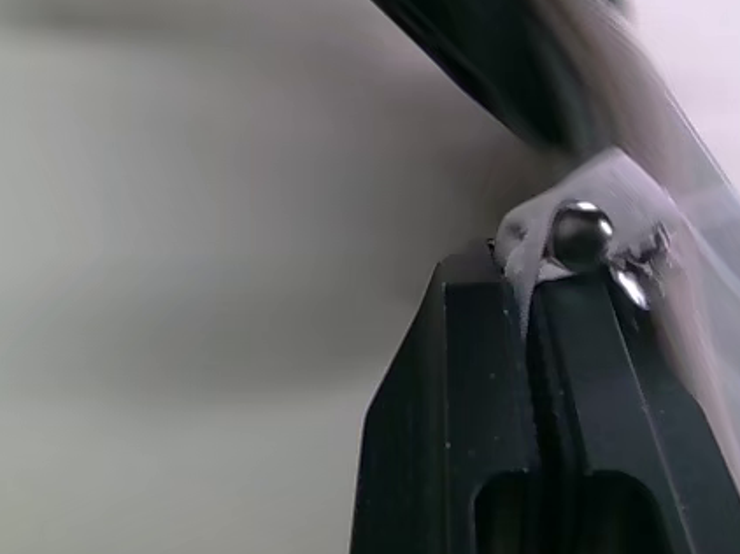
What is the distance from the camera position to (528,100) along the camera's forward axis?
0.088 metres

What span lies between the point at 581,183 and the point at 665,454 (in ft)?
0.109

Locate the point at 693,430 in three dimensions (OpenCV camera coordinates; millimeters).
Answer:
(29, 14, 60)

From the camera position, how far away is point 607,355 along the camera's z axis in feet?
0.210

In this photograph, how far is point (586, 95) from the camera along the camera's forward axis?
0.087m

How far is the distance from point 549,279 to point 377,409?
2.3cm

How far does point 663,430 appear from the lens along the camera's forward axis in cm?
6.0

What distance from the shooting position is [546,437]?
6.2 centimetres

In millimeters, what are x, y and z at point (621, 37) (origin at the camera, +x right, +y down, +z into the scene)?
(35, -33, 91)

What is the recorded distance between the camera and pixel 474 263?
0.078 m

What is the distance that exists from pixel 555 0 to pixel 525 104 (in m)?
0.015

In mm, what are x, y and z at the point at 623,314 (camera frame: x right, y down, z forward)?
(26, 4, 70)

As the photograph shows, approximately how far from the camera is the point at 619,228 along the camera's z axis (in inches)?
2.99

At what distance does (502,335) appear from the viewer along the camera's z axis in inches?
2.63

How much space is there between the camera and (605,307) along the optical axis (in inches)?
2.72
